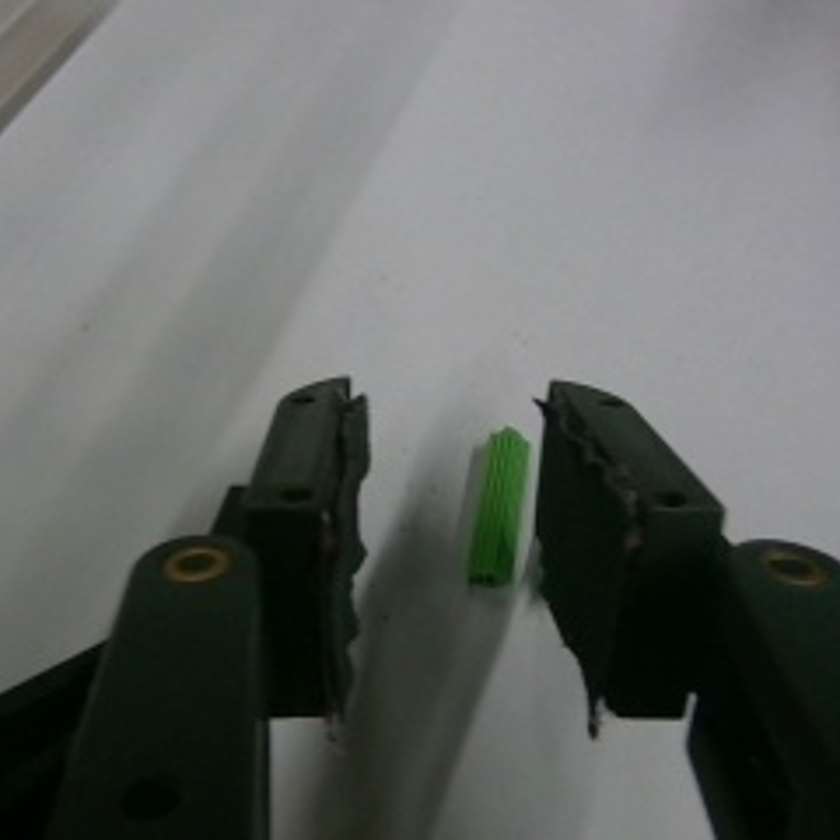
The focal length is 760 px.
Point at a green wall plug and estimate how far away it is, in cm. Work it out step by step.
Pixel: (498, 505)
Edge pixels: (487, 586), (514, 427)
Size in the image = √((514 − 487)² + (586 − 427)²) = 161 px
Physical size ≈ 2.7 cm
Distance = focal length × physical size / size in the image = 760 × 2.7 / 161 = 12.7 cm
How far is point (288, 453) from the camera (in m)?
0.082
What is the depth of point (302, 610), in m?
0.075
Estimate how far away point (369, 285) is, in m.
0.137
